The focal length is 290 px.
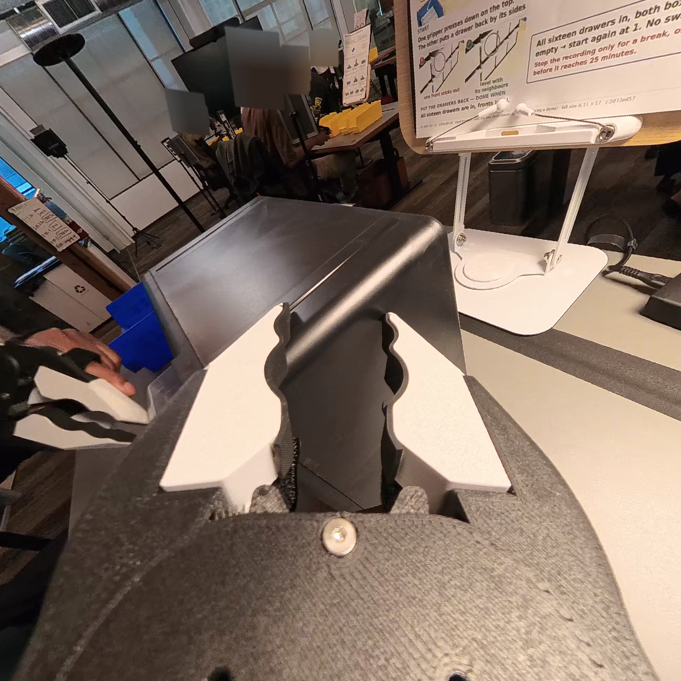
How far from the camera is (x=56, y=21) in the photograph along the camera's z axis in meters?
4.052

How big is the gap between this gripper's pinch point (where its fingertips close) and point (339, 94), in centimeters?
383.9

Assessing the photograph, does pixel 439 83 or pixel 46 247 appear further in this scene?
pixel 46 247

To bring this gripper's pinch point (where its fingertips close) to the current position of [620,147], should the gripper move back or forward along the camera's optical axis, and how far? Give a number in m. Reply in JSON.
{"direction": "forward", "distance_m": 1.713}

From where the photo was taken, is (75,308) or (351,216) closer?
(351,216)

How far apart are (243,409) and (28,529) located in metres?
2.634

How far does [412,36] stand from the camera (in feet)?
1.102

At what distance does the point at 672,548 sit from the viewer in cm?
18.9

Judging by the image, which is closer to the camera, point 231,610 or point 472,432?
point 231,610

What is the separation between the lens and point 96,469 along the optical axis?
1.518ft

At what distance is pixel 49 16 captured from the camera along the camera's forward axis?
3.955m

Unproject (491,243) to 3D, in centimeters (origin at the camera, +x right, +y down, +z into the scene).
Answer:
(23.4, -15.1, 44.3)

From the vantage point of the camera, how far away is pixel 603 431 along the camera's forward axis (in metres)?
0.244

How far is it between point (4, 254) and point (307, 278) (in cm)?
671.5

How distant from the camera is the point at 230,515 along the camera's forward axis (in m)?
0.066

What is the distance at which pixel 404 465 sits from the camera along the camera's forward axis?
0.234 feet

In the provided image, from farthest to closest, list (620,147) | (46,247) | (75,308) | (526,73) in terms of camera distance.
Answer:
1. (75,308)
2. (46,247)
3. (620,147)
4. (526,73)

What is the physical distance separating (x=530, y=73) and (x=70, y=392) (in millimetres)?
515

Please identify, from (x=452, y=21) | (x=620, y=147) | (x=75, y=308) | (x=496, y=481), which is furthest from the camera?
(x=75, y=308)

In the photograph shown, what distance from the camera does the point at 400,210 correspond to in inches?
98.65

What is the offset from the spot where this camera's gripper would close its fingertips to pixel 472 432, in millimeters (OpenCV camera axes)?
(36, 39, -78)

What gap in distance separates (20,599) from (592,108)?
947mm

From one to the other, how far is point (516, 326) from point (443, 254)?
226mm

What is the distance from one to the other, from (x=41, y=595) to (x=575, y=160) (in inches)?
115.09

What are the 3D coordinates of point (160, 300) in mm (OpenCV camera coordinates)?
(-145, -32, 230)

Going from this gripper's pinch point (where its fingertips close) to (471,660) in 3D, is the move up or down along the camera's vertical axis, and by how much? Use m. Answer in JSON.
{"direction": "down", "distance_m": 0.058}

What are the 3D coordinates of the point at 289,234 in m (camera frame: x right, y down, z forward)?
(-0.039, -0.080, 0.217)
